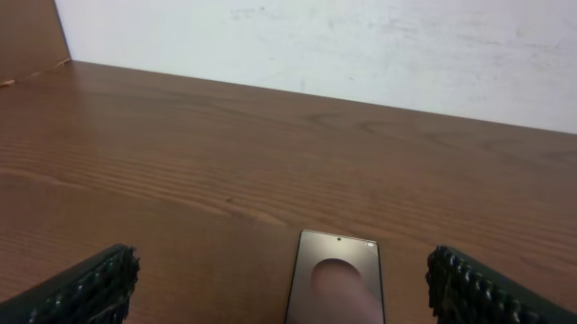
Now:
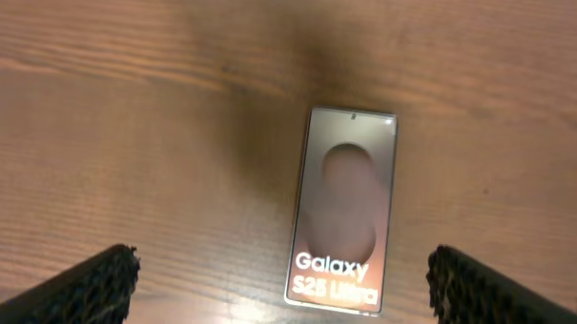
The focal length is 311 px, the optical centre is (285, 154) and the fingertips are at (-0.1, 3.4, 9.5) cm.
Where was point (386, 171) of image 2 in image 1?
[374, 283]
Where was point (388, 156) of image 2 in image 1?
[374, 270]
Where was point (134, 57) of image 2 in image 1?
[155, 186]
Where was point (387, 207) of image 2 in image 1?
[381, 315]
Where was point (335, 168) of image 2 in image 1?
[324, 278]
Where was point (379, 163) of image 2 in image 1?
[366, 276]
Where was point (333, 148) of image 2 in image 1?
[321, 261]
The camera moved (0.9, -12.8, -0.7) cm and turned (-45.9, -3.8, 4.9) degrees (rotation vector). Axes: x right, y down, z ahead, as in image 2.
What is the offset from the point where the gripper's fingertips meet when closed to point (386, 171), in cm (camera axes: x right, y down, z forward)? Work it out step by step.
In image 1: (374, 283)
Lens distortion: small
Without the rotation = (374, 283) rotated by (45.9, 3.8, -4.9) degrees = (399, 10)
Disparity in y = 10 − 171 = -161 px
Pixels from centre = 10 − 154 = -144 px
Depth = (focal length × move down − pixels from centre × move ahead) / disparity = (311 × (-12.8) − (-144) × (-0.7)) / (-161) = (-3980.8 − 100.8) / (-161) = -4081.6 / (-161) = 25.4 cm
Right of the camera = (x − centre x) × depth / focal length = (386 − 285) × 25.4 / 311 = 8.2 cm
Down from the camera = (y − centre y) × depth / focal length = (171 − 154) × 25.4 / 311 = 1.4 cm
Offset = (right, down, depth) − fingertips = (8.2, 1.4, 25.4) − (-0.1, 3.4, 9.5) = (8.3, -2.0, 15.9) cm
Would closing now pinch that exact spot? no
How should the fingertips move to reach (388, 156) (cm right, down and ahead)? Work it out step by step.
In image 1: (374, 270)
Lens distortion: small
Without the rotation = (374, 270) rotated by (45.9, 3.8, -4.9) degrees = (401, -4)
Disparity in y = -4 − 156 = -160 px
Pixels from centre = -4 − 154 = -158 px
Depth = (focal length × move down − pixels from centre × move ahead) / disparity = (311 × (-12.8) − (-158) × (-0.7)) / (-160) = (-3980.8 − 110.6) / (-160) = -4091.4 / (-160) = 25.6 cm
Right of the camera = (x − centre x) × depth / focal length = (388 − 285) × 25.6 / 311 = 8.5 cm
Down from the camera = (y − centre y) × depth / focal length = (156 − 154) × 25.6 / 311 = 0.2 cm
Offset = (right, down, depth) − fingertips = (8.5, 0.2, 25.6) − (-0.1, 3.4, 9.5) = (8.6, -3.2, 16.1) cm
Would closing now pinch that exact spot? no
